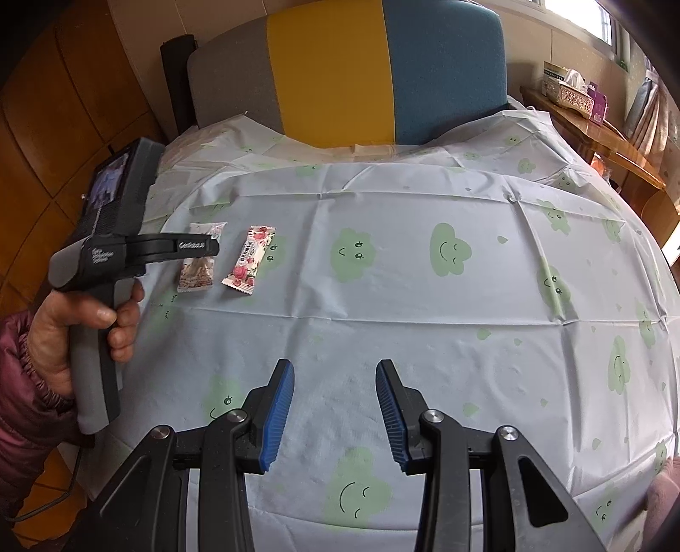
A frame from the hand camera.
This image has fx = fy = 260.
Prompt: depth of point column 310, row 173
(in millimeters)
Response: Point column 310, row 173 lies at roughly 344 mm from the camera.

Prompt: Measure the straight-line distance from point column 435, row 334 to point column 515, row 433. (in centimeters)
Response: Measured in 3D, the distance from point column 435, row 334 to point column 515, row 433 is 14.4 cm.

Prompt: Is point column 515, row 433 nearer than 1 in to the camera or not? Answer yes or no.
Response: no

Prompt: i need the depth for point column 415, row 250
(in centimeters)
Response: Looking through the camera, point column 415, row 250 is about 24.9 cm away.

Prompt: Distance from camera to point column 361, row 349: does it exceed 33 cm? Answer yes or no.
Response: no

